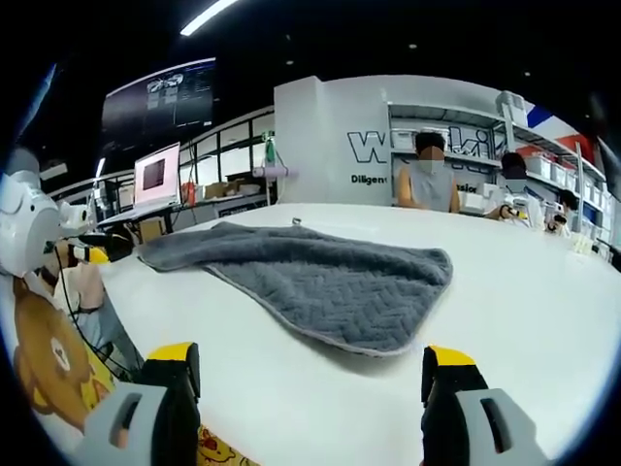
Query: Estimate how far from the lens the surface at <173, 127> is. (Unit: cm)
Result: About 58.0 cm
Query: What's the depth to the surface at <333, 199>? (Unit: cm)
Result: About 279.3 cm
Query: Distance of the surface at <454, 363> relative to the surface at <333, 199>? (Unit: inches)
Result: About 111.7 in
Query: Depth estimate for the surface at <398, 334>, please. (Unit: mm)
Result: About 171 mm
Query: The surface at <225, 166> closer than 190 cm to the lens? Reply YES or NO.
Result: NO
